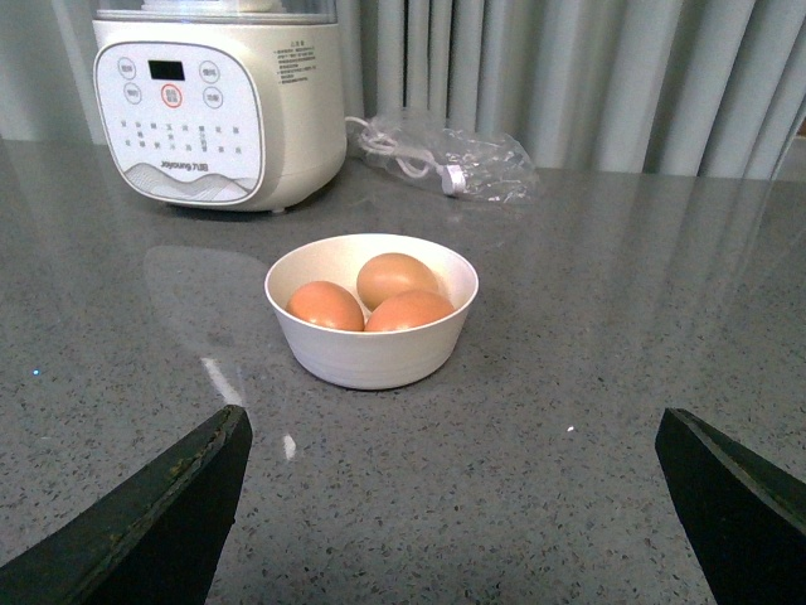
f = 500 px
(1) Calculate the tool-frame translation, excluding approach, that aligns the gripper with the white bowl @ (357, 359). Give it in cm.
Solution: left: 3.2, down: 7.8
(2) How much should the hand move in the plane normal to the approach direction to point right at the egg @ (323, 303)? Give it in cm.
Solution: left: 5.2, down: 6.3
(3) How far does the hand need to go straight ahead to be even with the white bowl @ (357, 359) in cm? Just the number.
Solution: 12.8
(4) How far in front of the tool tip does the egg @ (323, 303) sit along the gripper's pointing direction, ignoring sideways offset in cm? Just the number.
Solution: 16.0
